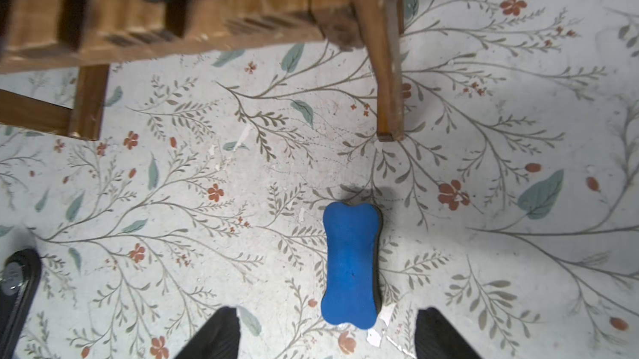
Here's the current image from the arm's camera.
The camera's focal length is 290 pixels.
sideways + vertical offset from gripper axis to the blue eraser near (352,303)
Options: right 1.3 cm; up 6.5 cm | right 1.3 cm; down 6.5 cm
right 1.3 cm; down 6.5 cm
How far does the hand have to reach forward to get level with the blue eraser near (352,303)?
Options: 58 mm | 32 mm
58 mm
